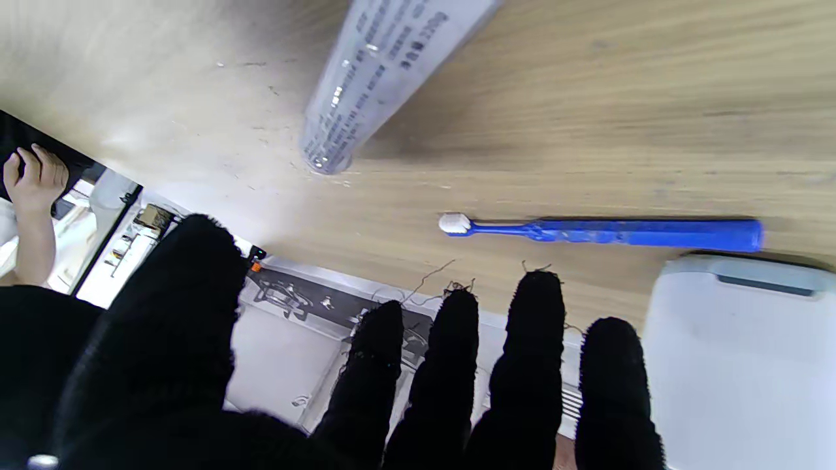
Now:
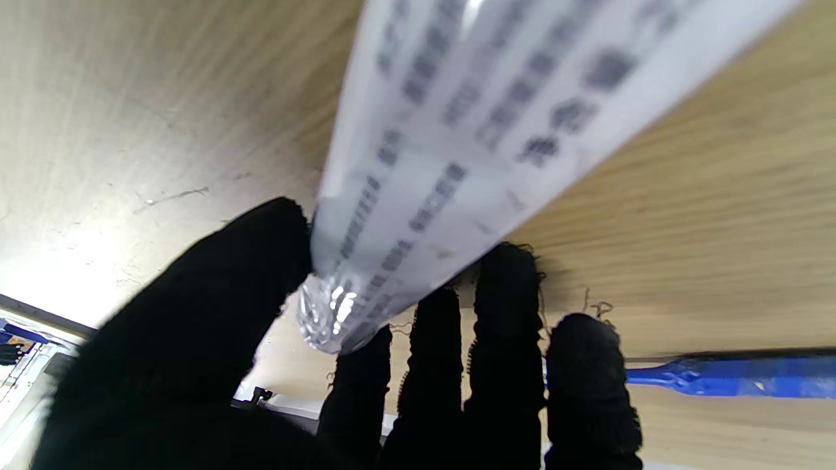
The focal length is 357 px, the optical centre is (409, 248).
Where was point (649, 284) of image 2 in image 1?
[504, 156]
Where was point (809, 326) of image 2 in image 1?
[581, 193]
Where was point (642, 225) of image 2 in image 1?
[492, 118]
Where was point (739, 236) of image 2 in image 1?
[533, 130]
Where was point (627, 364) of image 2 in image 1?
[508, 219]
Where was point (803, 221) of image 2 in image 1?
[554, 125]
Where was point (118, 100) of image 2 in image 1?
out of view
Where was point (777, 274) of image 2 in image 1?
[556, 156]
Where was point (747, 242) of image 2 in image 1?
[537, 134]
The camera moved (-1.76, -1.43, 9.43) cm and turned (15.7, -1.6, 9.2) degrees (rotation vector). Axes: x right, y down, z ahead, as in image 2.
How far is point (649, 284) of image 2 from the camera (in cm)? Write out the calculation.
In image 1: (504, 156)
Lens distortion: small
Without the rotation = (504, 156) rotated by (-15.7, 1.6, -9.2) degrees = (503, 241)
Shift in x = 503 − 649 = -146 px
Pixels from centre = 503 − 409 = 94 px
Depth = (focal length × move right − pixels from centre × move ahead) ÷ shift = (357 × (-1.76) − 94 × 9.43) ÷ (-146) = (-628.32 − 886.42) ÷ (-146) = -1514.74 ÷ (-146) = 10.4 cm
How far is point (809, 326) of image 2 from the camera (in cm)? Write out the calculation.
In image 1: (581, 193)
Lens distortion: too large to triangulate
Depth ≈ 10.0 cm
